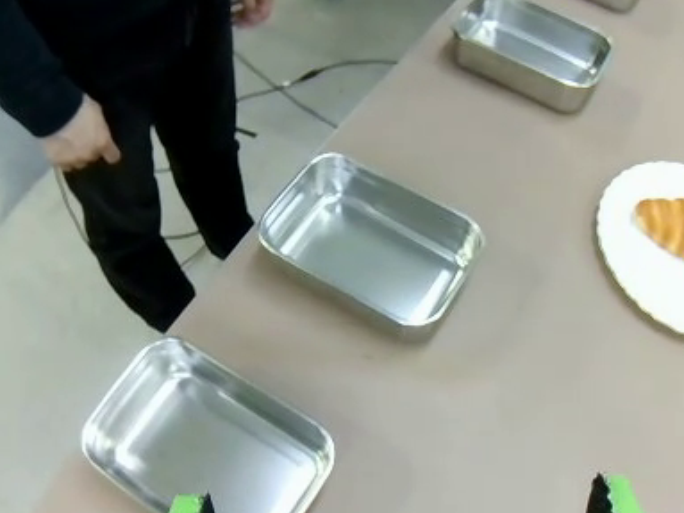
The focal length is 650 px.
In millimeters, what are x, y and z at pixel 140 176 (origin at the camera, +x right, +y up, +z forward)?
(-333, 138, 1040)

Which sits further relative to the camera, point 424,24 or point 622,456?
point 424,24

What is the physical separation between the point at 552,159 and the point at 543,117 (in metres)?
0.067

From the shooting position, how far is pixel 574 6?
85.5cm

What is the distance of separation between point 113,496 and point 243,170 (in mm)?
1410

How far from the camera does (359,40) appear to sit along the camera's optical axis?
2119 millimetres

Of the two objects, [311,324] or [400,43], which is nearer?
[311,324]

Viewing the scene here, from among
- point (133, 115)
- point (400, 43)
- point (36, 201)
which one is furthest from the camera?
point (400, 43)

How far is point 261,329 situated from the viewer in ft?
1.926

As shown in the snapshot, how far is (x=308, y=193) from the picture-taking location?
631 millimetres

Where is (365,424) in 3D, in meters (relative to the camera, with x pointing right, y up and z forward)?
(0.020, -0.143, 0.540)

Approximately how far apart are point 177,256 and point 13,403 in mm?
585

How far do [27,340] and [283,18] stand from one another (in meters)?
1.366

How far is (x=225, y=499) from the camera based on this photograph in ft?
1.654

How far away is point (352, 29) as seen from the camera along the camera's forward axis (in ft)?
7.039

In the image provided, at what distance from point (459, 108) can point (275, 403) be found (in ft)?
1.367

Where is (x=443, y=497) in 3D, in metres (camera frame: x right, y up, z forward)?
(0.084, -0.198, 0.505)

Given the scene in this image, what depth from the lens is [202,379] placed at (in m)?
0.548

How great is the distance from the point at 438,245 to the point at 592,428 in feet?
0.745

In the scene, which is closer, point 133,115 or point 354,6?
point 133,115

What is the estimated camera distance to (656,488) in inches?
19.80

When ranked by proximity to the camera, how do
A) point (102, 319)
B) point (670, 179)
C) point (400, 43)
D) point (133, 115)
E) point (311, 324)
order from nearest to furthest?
point (311, 324) → point (670, 179) → point (133, 115) → point (102, 319) → point (400, 43)

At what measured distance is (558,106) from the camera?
72.6 centimetres
